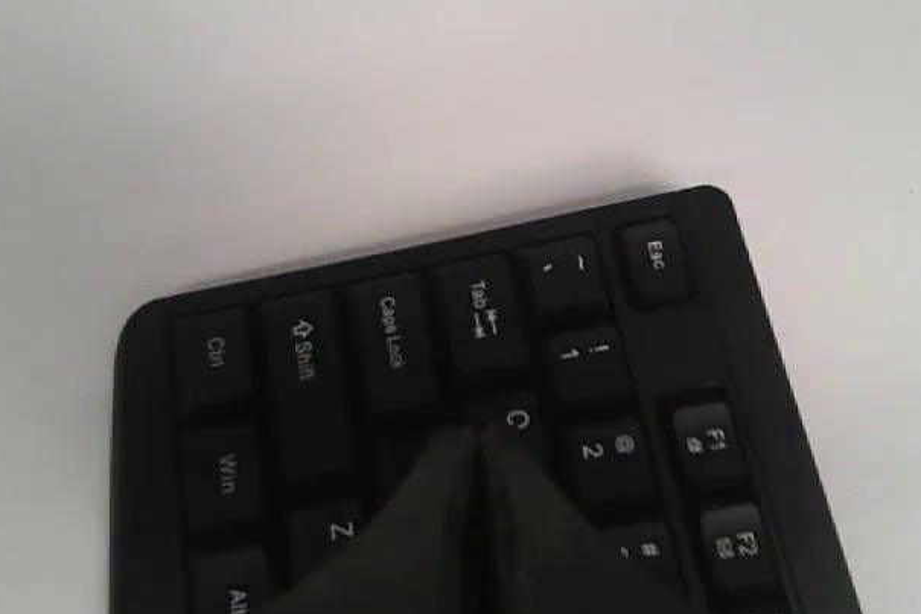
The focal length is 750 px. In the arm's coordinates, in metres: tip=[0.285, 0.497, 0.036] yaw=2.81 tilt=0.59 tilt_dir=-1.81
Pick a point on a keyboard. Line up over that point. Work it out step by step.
Keyboard: pixel (602, 332)
Where the gripper would land: (482, 510)
Offset right in the picture ≈ 0.025 m
Offset up in the picture ≈ 0.036 m
Picture right, in the arm's axes = (cos(yaw), sin(yaw)) = (cos(2.81), sin(2.81)) = (-0.946, 0.326)
Picture up, in the arm's axes = (-sin(yaw), cos(yaw)) = (-0.326, -0.946)
Move = offset right × picture right + offset up × picture up = 0.025 × (-0.946, 0.326) + 0.036 × (-0.326, -0.946) = (-0.035, -0.026) m
Goal = tip + move = (0.285, 0.497) + (-0.035, -0.026) = (0.250, 0.471) m
Length of the move = √((-0.035)² + (-0.026)²) = 0.044 m
Lined up to begin with (within 0.02 m)? 0.044 ≥ 0.02, so no
